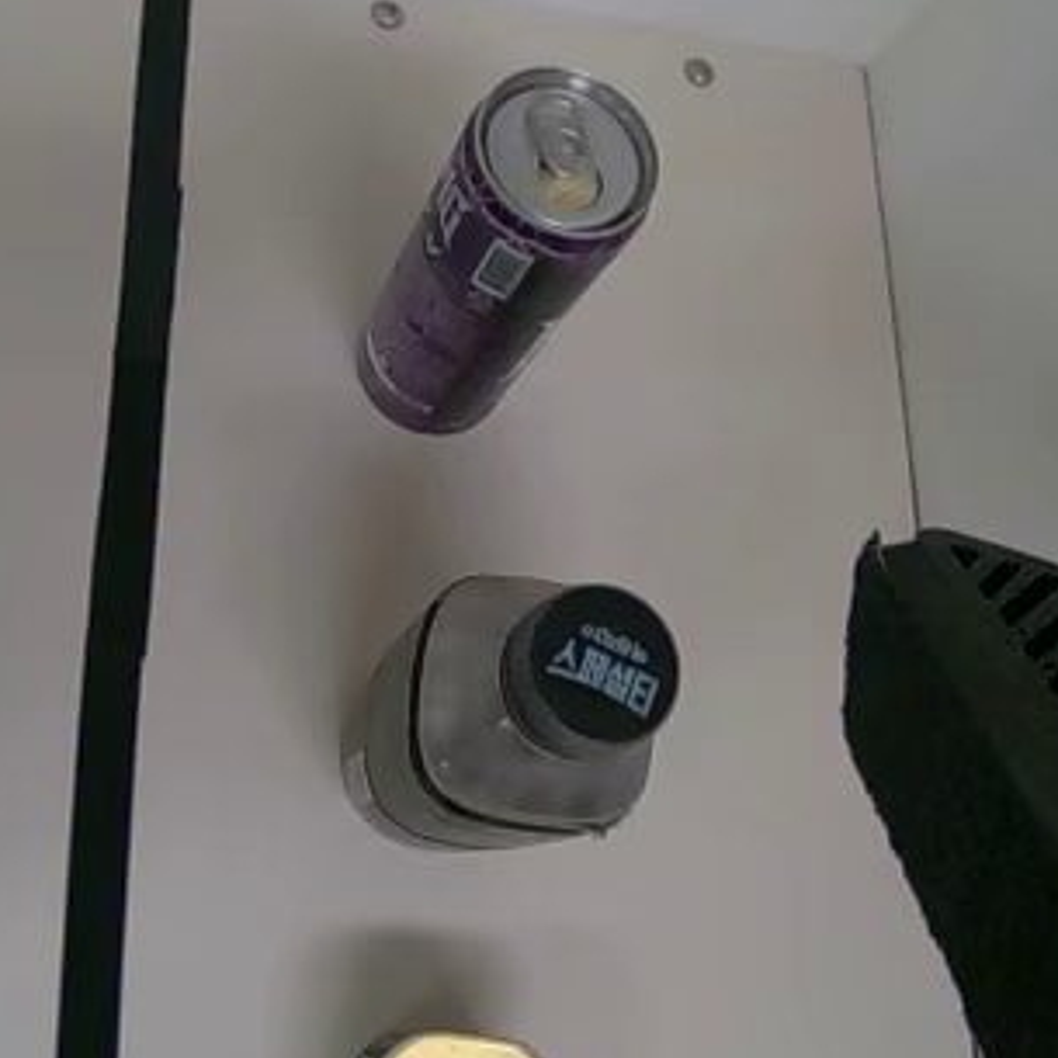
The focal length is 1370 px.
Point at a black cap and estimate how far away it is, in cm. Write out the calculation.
Position in the image: (591, 660)
Edge pixels: (516, 714), (666, 628)
Size in pixels = sqrt((666 - 516)^2 + (714 - 628)^2) = 173 px
Real size: about 4.2 cm
Depth = focal length * real size / size in pixels = 1370 * 4.2 / 173 = 33.3 cm
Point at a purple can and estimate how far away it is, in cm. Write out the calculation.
Position in the image: (542, 192)
Edge pixels: (432, 197), (566, 306)
Size in pixels = sqrt((566 - 432)^2 + (306 - 197)^2) = 173 px
Real size: about 5.0 cm
Depth = focal length * real size / size in pixels = 1370 * 5.0 / 173 = 39.6 cm
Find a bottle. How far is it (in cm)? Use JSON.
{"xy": [515, 712], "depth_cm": 32.1}
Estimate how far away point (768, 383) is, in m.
0.560
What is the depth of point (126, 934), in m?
0.423
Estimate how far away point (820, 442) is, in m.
0.559
